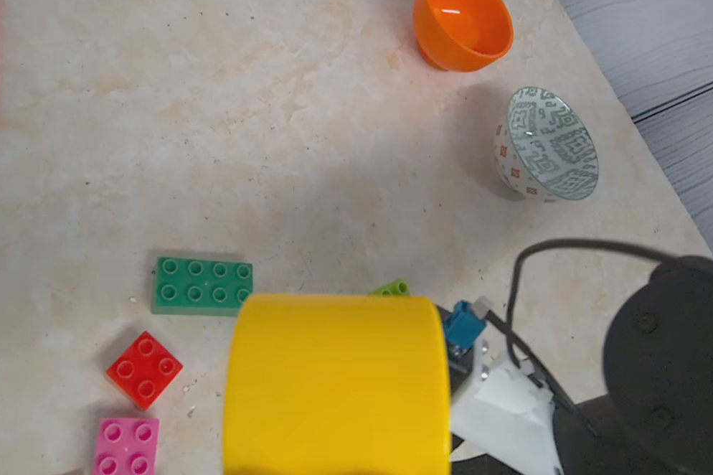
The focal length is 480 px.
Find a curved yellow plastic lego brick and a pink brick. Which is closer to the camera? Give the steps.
Curved yellow plastic lego brick: pixel (337, 392), depth: about 6.9 cm
Pink brick: pixel (127, 440), depth: about 26.8 cm
Depths: 6.9 < 26.8
Closer to the camera: curved yellow plastic lego brick
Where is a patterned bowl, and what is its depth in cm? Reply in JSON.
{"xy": [543, 143], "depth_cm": 50.7}
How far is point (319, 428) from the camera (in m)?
0.07
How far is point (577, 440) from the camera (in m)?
0.21
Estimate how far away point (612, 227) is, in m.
0.54
